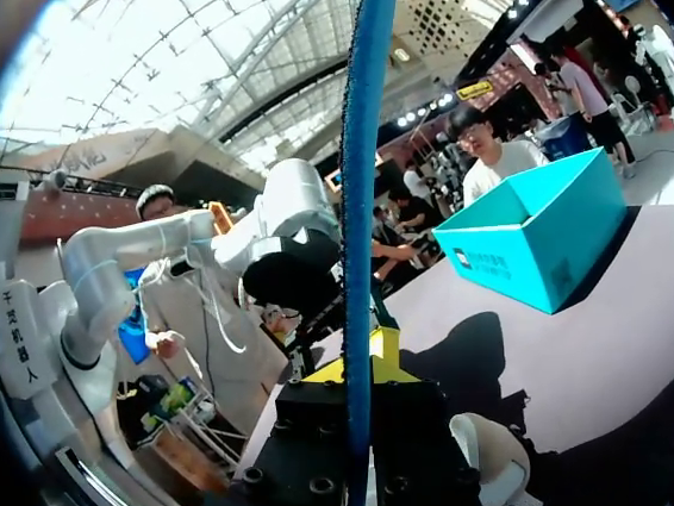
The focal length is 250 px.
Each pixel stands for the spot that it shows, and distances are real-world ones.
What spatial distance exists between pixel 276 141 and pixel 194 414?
6.315 m

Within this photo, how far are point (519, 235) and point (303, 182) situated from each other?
0.993 feet

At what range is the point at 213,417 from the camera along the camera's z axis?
5.426 ft

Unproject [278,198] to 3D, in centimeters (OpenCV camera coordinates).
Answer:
(-8.3, -7.7, 33.9)

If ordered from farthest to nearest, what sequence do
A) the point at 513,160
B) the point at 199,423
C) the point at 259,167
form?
1. the point at 259,167
2. the point at 199,423
3. the point at 513,160

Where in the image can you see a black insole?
(361, 210)

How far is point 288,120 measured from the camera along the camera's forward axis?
228.79 inches

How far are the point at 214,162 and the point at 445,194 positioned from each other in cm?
519.3

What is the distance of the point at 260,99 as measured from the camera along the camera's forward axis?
4.855 m

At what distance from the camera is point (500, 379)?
0.229 m

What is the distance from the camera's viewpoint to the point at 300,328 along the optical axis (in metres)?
0.263

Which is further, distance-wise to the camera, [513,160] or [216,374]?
[513,160]

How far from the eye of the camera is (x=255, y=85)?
445.0cm

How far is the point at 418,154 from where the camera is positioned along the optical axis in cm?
598.4

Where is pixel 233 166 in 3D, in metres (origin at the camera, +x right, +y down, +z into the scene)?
(-2.660, -2.217, 5.767)

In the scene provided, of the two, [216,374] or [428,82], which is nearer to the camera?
[216,374]

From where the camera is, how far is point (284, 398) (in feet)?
0.223

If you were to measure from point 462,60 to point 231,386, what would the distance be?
23.235ft

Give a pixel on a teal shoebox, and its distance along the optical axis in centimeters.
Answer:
(542, 239), 23.6 centimeters
